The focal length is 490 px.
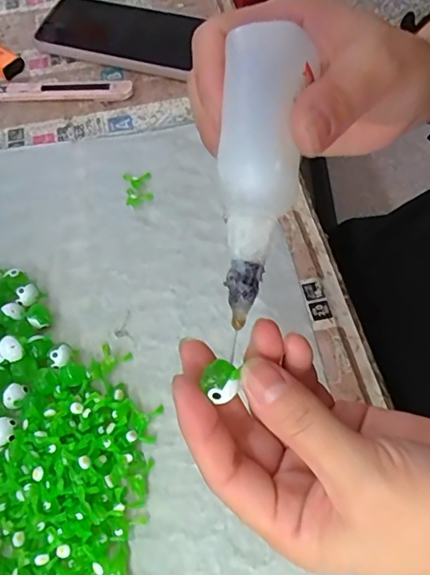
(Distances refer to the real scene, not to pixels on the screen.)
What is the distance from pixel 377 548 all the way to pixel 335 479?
0.024 metres

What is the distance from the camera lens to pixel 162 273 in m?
0.329

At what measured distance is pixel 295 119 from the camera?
159 mm

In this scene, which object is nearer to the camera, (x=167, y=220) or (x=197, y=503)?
(x=197, y=503)

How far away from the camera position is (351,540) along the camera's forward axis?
0.159 metres

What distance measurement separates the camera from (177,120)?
401mm

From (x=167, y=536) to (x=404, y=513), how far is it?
143 mm

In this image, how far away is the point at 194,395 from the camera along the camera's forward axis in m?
0.169

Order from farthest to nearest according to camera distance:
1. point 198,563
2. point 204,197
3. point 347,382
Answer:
point 204,197
point 347,382
point 198,563

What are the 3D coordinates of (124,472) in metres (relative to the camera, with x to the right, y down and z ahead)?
(-0.048, 0.099, 0.261)

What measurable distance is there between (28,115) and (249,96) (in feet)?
1.028

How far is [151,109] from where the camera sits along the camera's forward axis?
1.341 feet

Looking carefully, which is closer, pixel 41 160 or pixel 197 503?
pixel 197 503

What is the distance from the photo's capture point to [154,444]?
27.5cm

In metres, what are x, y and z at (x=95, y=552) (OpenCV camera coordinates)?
(-0.059, 0.132, 0.244)

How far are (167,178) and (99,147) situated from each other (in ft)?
0.216

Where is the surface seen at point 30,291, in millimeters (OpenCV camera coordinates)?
(-119, 3, 313)

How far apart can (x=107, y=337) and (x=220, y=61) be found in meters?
0.190

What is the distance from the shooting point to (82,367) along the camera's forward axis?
0.289m

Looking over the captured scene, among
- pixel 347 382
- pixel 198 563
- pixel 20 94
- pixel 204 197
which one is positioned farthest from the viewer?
pixel 20 94

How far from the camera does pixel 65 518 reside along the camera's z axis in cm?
24.7

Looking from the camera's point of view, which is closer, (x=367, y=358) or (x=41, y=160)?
(x=367, y=358)

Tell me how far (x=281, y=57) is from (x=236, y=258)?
0.226ft
